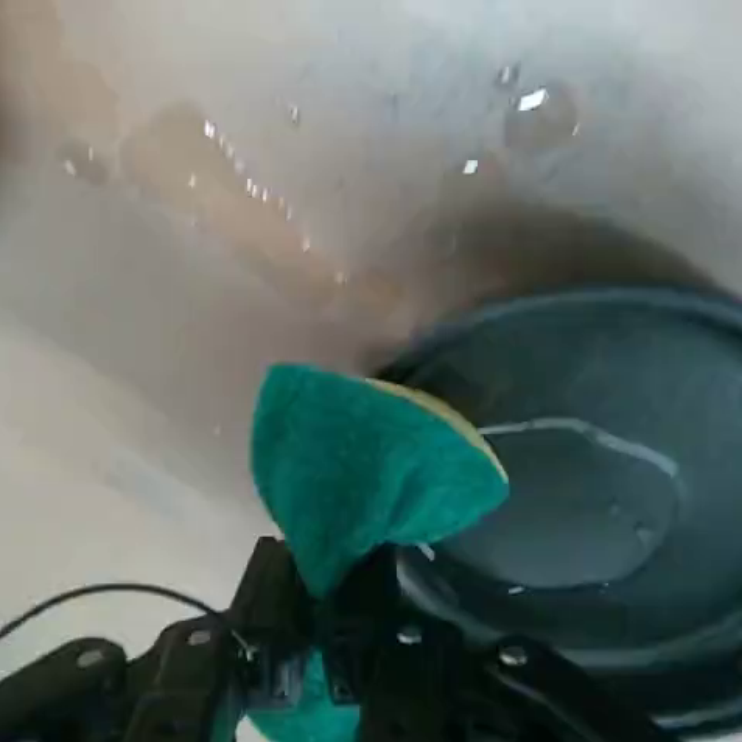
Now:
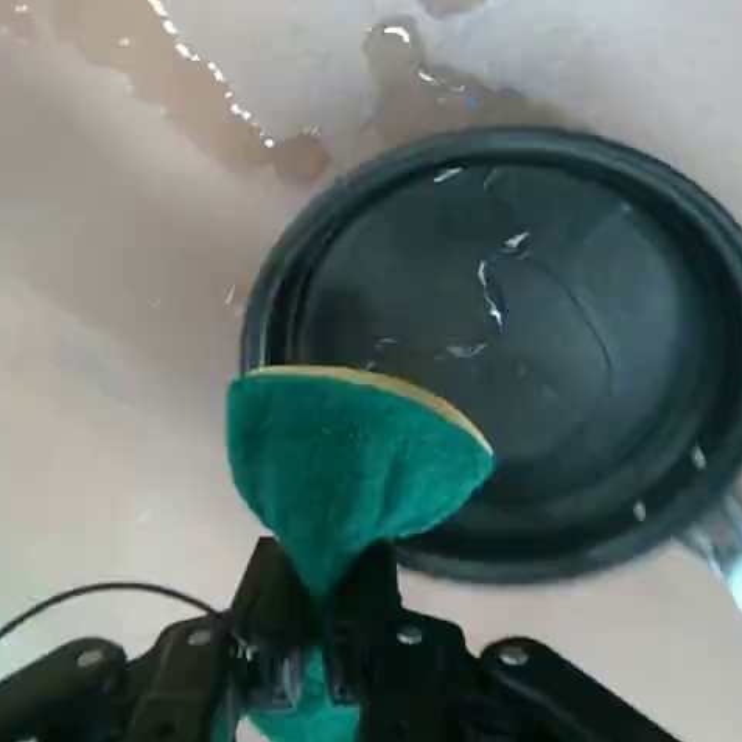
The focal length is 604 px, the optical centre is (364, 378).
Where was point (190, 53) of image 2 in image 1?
[259, 190]
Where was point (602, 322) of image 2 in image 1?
[706, 461]
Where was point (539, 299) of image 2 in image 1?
[633, 436]
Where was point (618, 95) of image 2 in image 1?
[725, 231]
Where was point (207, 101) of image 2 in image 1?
[276, 238]
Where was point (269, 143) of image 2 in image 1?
[340, 279]
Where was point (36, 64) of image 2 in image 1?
[104, 203]
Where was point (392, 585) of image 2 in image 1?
on the gripper
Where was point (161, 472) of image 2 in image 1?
[221, 590]
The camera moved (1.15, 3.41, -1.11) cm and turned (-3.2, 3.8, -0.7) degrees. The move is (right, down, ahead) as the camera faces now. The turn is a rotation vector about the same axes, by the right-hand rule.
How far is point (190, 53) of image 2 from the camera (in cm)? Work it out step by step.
In image 1: (259, 190)
Lens distortion: small
Corrected for the turn = (259, 190) rotated by (3.2, -3.8, 0.7) degrees = (217, 148)
Disparity in y = 148 - 53 = 95 px
Pixels from centre = 148 - 378 = -230 px
Depth = (focal length · move down - pixels from centre · move ahead) / disparity = (604 · 3.41 - (-230) · (-1.11)) / 95 = (2059.64 - 255.3) / 95 = 1804.34 / 95 = 19.0 cm
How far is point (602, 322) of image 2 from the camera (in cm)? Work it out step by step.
In image 1: (706, 461)
Lens distortion: small
Corrected for the turn = (706, 461) rotated by (3.2, -3.8, 0.7) degrees = (652, 428)
Disparity in y = 428 - 322 = 106 px
Pixels from centre = 428 - 378 = 50 px
Depth = (focal length · move down - pixels from centre · move ahead) / disparity = (604 · 3.41 - 50 · (-1.11)) / 106 = (2059.64 - (-55.5)) / 106 = 2115.14 / 106 = 20.0 cm
